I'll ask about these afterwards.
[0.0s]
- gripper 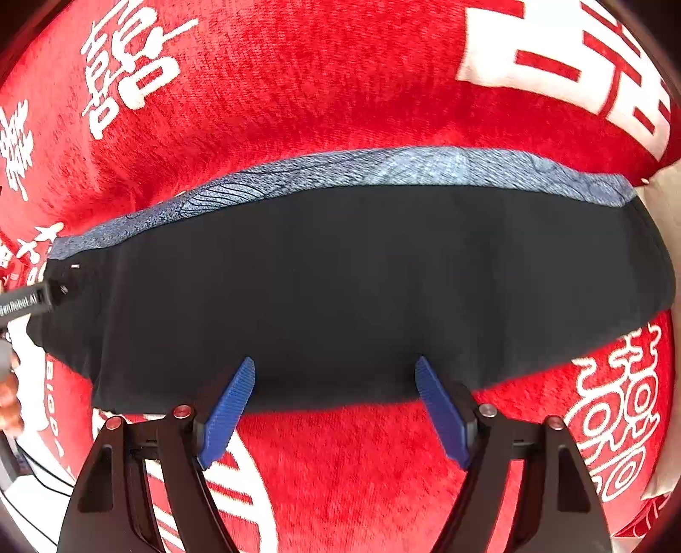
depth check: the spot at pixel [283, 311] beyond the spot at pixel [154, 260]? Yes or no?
no
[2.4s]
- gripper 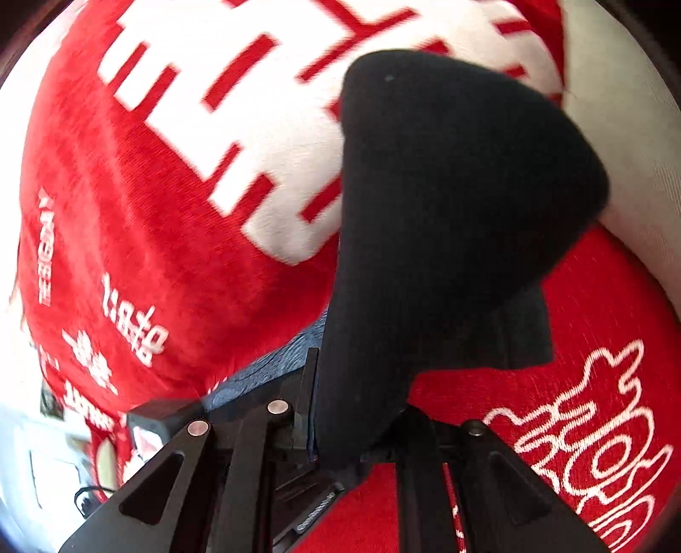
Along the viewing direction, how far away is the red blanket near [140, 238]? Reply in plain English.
It's roughly 222 mm from the lens.
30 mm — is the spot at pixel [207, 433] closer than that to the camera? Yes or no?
no
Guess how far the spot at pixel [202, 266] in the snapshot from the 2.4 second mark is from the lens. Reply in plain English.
Roughly 244 mm.
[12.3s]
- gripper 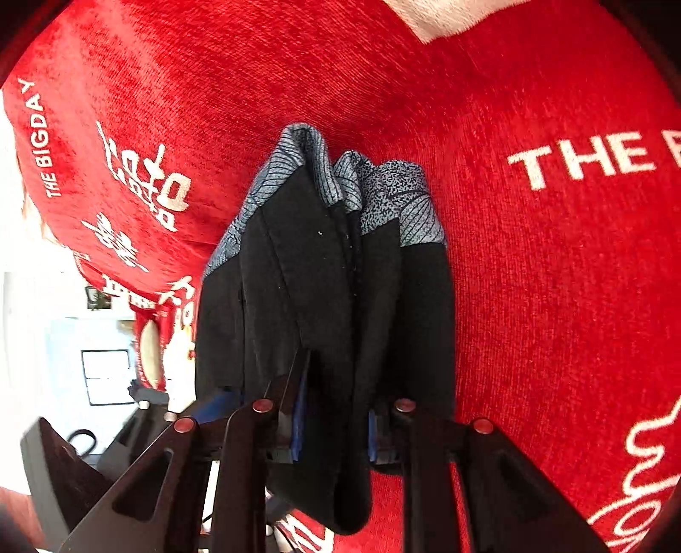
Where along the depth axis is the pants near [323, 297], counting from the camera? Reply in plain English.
123 mm, roughly.
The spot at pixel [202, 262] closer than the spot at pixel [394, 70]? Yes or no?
no
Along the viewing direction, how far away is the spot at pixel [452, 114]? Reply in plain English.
Close to 121 mm.
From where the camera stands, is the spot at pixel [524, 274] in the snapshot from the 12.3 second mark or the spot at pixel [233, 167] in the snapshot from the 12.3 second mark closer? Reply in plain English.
It looks like the spot at pixel [524, 274] in the snapshot from the 12.3 second mark is nearer.
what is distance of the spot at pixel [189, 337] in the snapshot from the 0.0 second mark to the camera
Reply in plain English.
Close to 146 mm.
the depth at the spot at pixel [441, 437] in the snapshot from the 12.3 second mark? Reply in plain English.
Looks like 63 mm.
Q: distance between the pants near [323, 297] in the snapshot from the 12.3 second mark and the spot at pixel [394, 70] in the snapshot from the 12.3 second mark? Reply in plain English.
Just about 128 mm.
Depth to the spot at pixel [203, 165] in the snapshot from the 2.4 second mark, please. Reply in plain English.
It's roughly 196 mm from the lens.
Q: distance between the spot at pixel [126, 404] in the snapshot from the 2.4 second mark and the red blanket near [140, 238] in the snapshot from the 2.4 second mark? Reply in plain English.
About 662 mm.
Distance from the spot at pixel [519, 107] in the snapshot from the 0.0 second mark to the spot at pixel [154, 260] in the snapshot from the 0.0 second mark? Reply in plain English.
roughly 316 mm
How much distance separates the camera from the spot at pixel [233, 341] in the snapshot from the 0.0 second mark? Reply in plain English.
It's 142 mm away.
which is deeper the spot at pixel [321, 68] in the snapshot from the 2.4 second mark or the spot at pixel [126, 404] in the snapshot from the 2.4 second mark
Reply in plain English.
The spot at pixel [126, 404] in the snapshot from the 2.4 second mark lies farther out.
